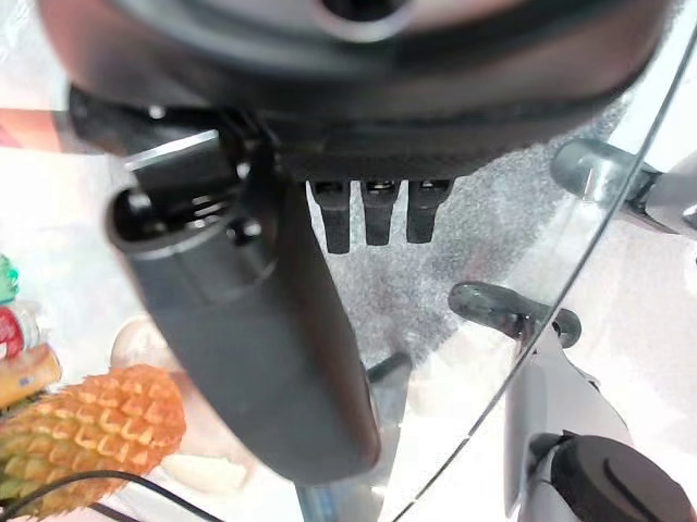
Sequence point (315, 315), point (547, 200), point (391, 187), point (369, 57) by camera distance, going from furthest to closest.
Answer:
point (547, 200)
point (391, 187)
point (315, 315)
point (369, 57)

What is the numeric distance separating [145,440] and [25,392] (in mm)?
276

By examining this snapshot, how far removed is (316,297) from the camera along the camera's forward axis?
6.8 centimetres

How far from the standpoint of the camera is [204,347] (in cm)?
6.0

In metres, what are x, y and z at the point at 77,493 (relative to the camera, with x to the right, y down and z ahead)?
(-0.167, 0.140, 0.201)

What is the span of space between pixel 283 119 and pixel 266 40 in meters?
0.011

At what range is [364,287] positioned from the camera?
65.3cm

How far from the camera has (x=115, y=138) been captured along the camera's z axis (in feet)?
0.157

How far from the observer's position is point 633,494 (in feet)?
0.627

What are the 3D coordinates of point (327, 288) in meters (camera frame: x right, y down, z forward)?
(-0.004, 0.004, 0.074)

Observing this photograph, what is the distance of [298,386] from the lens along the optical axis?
0.232 feet

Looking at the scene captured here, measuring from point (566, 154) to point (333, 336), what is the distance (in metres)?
0.579

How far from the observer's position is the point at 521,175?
20.68 inches

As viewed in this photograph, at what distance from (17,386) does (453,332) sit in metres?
0.635

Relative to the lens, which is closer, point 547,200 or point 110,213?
point 110,213

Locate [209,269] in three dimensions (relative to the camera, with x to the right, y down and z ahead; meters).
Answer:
(-0.021, 0.000, 0.050)

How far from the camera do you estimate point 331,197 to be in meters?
0.120

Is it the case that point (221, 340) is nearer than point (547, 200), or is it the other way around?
point (221, 340)

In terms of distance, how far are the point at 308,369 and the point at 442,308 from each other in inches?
22.71

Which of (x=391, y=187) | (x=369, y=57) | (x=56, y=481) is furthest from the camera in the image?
(x=56, y=481)

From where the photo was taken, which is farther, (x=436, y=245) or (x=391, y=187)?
(x=436, y=245)

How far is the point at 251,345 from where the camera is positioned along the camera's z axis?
61 millimetres

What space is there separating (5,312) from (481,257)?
677 mm
